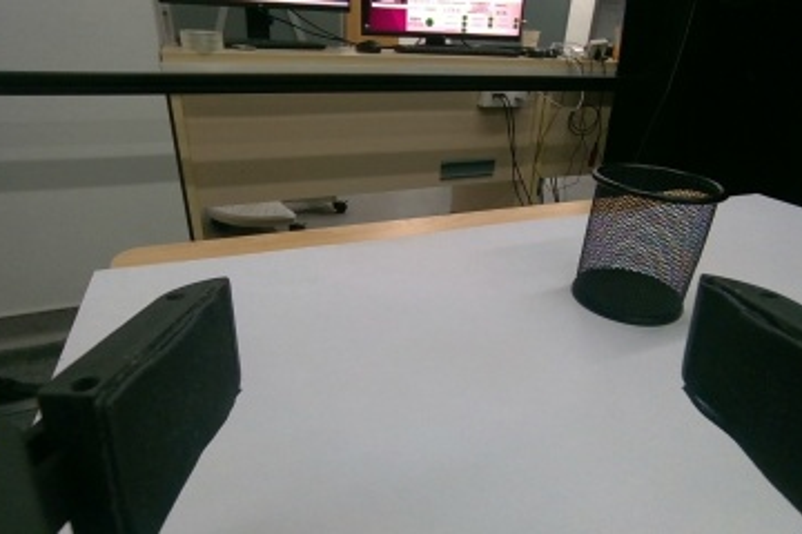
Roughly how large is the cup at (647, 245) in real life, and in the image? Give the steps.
Actual size ≈ 12.7 cm
Endpoints: (634, 324), (662, 166)
Size in the image = √((662 − 634)² + (324 − 166)²) = 160 px
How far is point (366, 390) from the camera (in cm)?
27.6
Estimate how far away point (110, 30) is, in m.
1.125
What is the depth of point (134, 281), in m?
0.380
